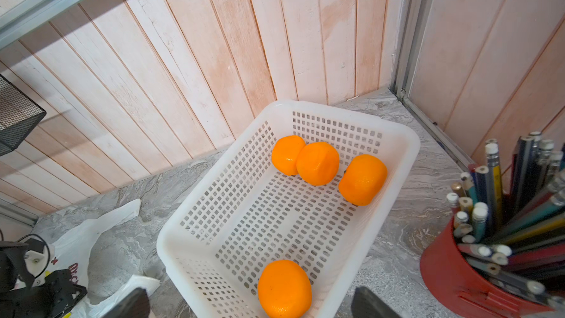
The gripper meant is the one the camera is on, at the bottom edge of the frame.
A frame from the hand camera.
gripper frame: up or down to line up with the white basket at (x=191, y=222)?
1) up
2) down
2
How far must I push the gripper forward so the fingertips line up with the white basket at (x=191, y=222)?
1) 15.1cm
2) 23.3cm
2
